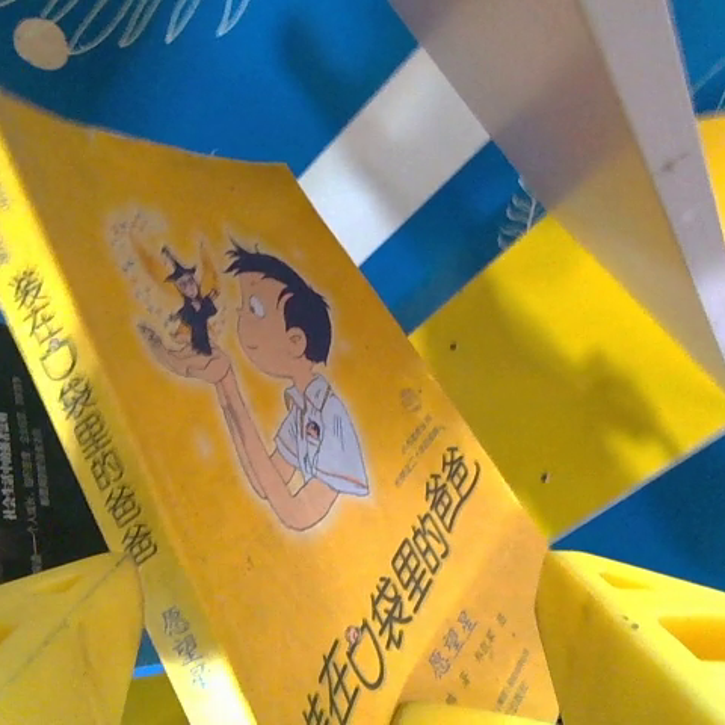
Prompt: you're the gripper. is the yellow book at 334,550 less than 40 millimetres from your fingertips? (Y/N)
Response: N

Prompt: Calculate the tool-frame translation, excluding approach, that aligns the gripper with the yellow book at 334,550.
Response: left by 1 millimetre and down by 43 millimetres

